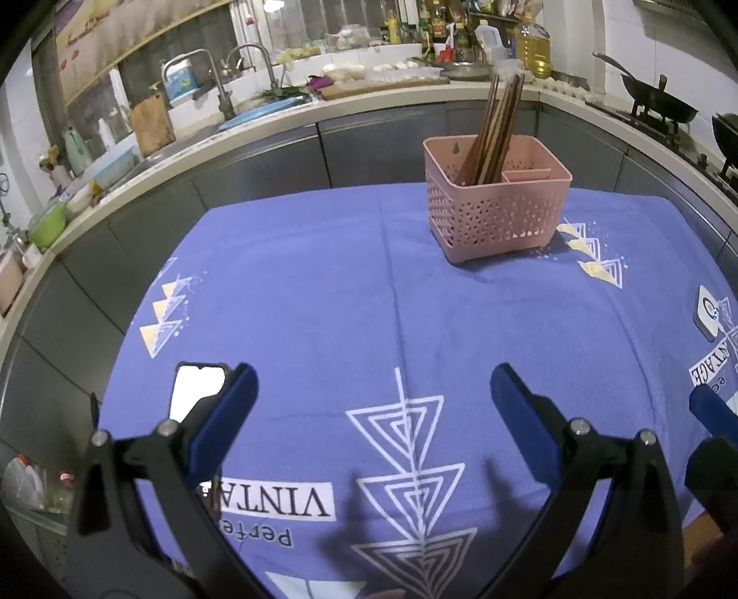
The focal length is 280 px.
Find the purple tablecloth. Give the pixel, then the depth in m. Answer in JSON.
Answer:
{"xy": [323, 295], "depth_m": 0.316}

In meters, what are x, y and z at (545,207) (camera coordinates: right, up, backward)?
(0.197, 0.098, -0.274)

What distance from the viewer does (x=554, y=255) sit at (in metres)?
0.315

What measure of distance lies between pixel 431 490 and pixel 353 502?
6.2cm

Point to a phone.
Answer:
(196, 392)

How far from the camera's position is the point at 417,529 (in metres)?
0.161

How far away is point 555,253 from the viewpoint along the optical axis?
0.318 meters

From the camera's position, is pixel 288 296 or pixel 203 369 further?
pixel 288 296

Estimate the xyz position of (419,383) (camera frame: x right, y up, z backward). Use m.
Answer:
(0.040, -0.080, -0.239)

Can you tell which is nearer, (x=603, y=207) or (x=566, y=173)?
(x=566, y=173)

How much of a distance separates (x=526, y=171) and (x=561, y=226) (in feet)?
0.414

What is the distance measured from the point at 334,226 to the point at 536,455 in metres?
0.380

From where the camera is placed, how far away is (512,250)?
0.320 m

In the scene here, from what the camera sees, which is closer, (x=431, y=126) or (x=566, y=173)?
(x=566, y=173)

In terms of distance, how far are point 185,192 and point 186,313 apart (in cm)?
53.4

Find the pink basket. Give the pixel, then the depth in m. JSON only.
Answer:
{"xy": [496, 217], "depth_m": 0.277}

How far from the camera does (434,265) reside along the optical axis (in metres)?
0.326

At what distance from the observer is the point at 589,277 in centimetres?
28.3

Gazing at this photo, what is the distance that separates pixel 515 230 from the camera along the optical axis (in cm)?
29.5

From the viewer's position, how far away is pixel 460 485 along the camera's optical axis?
17.9 centimetres
